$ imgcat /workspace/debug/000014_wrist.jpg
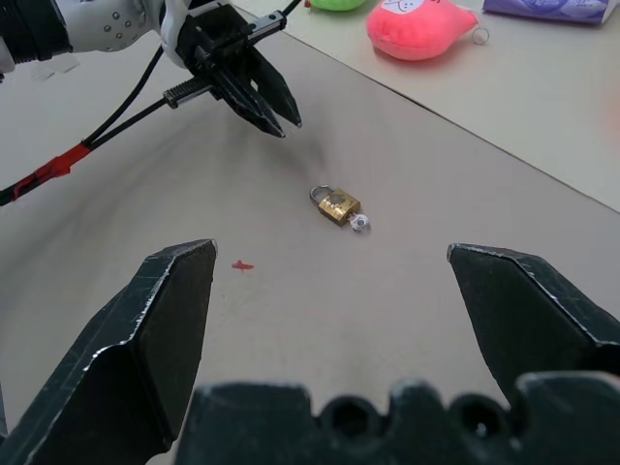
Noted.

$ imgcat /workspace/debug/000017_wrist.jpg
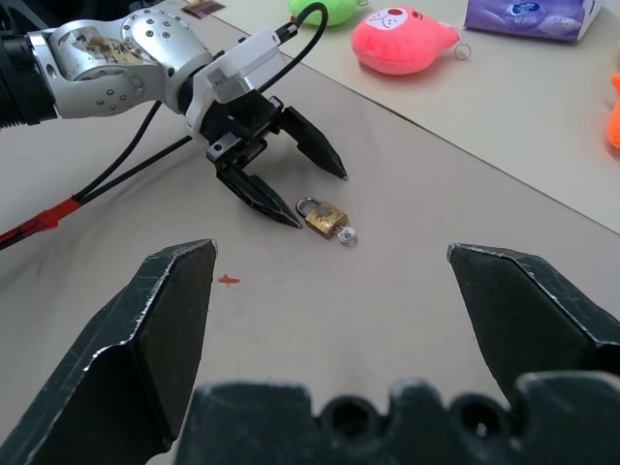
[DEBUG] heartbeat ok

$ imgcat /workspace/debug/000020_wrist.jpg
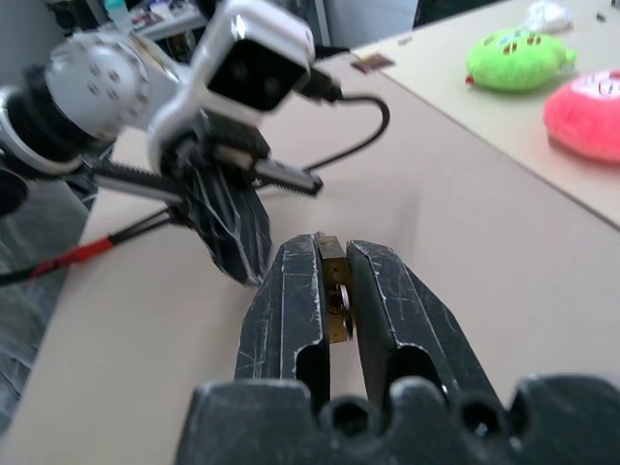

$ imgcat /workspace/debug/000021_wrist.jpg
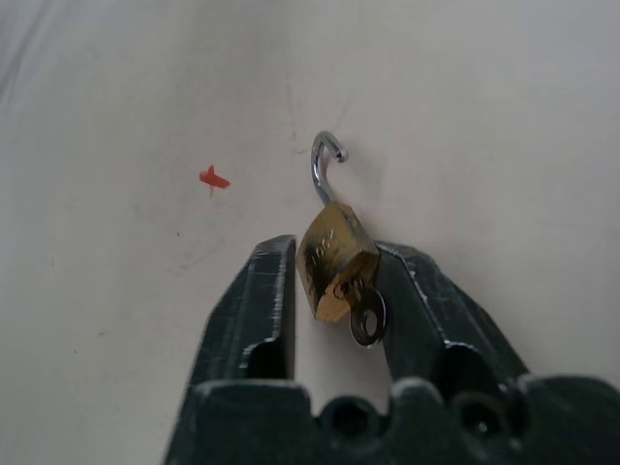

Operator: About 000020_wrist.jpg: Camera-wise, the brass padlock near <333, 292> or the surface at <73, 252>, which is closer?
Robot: brass padlock near <333, 292>
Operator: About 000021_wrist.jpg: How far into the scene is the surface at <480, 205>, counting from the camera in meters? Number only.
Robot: 0.096
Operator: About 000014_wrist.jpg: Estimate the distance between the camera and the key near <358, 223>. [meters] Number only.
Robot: 0.277
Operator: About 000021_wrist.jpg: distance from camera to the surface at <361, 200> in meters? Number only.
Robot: 0.112
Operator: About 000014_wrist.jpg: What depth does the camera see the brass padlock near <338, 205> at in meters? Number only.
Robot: 0.281
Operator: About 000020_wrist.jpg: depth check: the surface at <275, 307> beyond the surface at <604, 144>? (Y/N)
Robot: N
